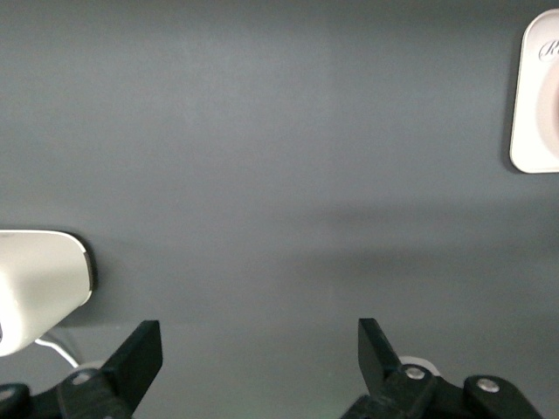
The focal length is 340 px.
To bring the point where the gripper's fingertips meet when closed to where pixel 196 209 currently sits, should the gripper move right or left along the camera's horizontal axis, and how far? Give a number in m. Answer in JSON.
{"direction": "left", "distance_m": 0.127}

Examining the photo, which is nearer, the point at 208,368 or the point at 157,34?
the point at 157,34

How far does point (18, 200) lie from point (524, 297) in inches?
33.41

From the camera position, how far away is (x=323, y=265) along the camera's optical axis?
55.7 cm

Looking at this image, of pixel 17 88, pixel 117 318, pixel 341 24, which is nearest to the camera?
pixel 341 24

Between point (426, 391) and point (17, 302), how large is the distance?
1.608 feet

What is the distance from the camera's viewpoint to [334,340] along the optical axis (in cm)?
58.8

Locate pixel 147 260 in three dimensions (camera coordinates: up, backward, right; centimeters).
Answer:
(-7.9, -56.4, -22.6)

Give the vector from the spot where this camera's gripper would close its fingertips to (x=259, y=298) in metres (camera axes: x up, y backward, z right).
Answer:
(-0.083, -0.410, -0.028)

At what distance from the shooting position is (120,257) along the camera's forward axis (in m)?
0.56

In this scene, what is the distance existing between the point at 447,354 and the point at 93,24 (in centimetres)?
77.2

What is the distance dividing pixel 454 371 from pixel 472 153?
38.2cm

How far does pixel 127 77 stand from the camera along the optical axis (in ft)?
1.63

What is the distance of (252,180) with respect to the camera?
20.80 inches

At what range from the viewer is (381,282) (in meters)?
0.56

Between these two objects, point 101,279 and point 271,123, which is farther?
point 101,279

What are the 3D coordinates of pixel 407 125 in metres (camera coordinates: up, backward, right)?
(0.131, -0.502, 0.186)

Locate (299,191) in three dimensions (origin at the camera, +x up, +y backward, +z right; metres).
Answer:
(0.034, -0.530, 0.026)

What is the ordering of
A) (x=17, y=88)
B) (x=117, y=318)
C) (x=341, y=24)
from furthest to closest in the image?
(x=117, y=318), (x=17, y=88), (x=341, y=24)

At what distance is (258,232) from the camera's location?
54.8 centimetres

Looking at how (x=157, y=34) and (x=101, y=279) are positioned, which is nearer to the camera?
(x=157, y=34)

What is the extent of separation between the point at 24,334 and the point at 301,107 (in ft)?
1.58

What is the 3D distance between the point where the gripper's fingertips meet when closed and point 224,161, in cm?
39.4

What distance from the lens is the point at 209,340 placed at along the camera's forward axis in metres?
0.60

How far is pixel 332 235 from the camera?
545 millimetres

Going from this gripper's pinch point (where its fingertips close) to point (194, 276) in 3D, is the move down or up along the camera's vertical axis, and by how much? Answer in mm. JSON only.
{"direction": "down", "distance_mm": 44}

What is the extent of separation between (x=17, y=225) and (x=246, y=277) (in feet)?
1.28
